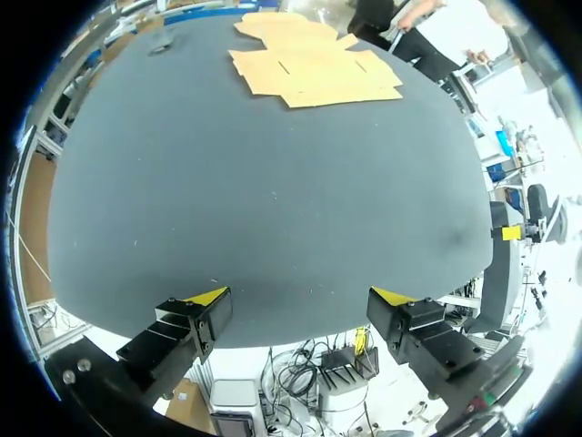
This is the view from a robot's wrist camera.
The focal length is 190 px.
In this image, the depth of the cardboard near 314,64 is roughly 266mm.
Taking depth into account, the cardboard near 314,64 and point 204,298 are 394mm apart.
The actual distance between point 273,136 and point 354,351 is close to 1137mm.
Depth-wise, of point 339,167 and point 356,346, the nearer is point 339,167.
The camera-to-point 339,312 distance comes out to 222mm.
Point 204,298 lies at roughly 87mm from the camera.
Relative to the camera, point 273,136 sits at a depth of 225mm.
